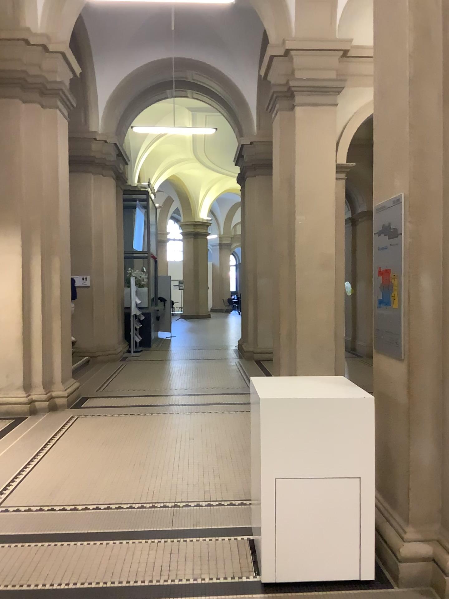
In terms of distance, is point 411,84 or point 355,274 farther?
point 355,274

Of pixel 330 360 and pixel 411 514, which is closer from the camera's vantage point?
pixel 411 514

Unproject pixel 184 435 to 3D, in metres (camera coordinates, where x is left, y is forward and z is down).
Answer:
(0.39, 4.97, 1.42)

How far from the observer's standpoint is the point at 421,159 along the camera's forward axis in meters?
2.61

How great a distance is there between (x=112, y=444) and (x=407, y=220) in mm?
3451

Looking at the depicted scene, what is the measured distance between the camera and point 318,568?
2.61 meters

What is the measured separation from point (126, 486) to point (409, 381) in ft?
7.77

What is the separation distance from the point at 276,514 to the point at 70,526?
4.89 ft

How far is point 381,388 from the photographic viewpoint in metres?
3.06

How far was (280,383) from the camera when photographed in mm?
2758

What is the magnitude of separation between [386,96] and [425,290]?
3.98 ft

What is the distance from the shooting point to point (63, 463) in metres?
4.32

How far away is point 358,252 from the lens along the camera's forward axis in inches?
129

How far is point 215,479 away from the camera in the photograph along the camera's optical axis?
3.99 metres

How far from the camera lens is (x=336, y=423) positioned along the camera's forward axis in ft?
8.49

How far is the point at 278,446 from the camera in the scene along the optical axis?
2578 mm

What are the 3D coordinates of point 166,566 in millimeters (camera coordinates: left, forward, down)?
(322, 2791, 1531)

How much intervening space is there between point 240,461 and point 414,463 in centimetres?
198

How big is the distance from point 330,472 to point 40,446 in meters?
3.14

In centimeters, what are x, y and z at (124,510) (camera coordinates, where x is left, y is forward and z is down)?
(70, 350, 153)
